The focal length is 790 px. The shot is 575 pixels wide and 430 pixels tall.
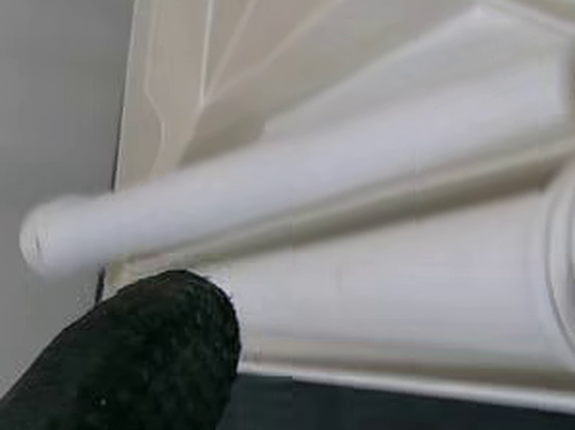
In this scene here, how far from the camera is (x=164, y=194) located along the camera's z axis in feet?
0.83

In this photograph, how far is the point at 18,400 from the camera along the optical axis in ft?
0.24

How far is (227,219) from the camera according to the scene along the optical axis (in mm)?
231

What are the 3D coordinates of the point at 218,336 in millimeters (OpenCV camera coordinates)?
(-8, 15, 97)

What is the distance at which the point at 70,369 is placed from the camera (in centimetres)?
7.6

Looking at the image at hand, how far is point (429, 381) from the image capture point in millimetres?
176

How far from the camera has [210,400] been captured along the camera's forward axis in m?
0.09

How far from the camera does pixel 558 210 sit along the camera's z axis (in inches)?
4.79

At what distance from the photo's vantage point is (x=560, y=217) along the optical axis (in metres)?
0.12

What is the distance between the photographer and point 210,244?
9.75 inches
